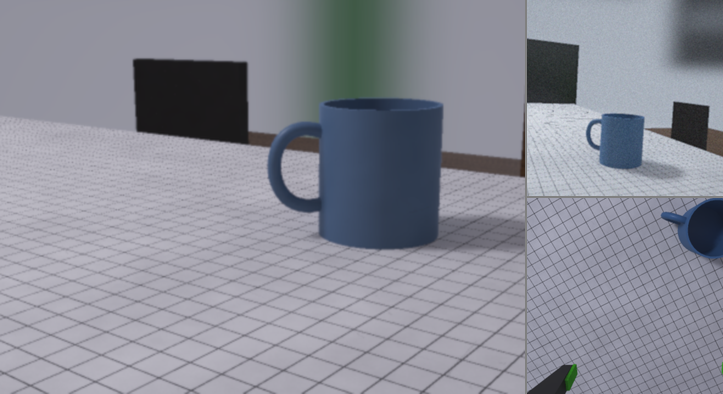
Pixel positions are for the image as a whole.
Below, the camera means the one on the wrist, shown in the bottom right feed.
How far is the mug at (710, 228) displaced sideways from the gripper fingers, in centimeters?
11.2 centimetres right

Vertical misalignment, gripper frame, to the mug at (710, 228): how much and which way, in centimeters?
8.4 centimetres up

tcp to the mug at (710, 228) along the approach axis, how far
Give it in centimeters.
29.7 centimetres

